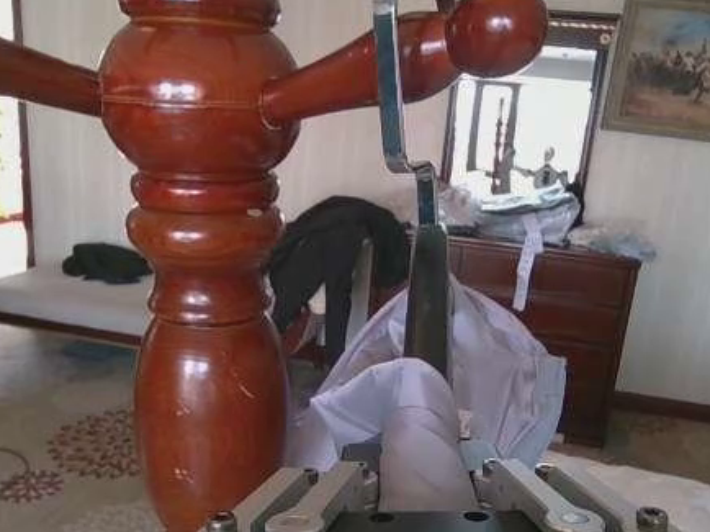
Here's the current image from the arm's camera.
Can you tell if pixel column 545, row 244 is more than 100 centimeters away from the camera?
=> Yep.
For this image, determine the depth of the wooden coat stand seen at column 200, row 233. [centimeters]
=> 28.8 centimeters.
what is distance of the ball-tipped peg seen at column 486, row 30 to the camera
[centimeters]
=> 20.5 centimeters.
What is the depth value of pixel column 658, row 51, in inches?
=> 117.4 inches.
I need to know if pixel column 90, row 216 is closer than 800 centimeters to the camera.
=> Yep.
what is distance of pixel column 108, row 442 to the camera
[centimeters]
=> 260.1 centimeters.
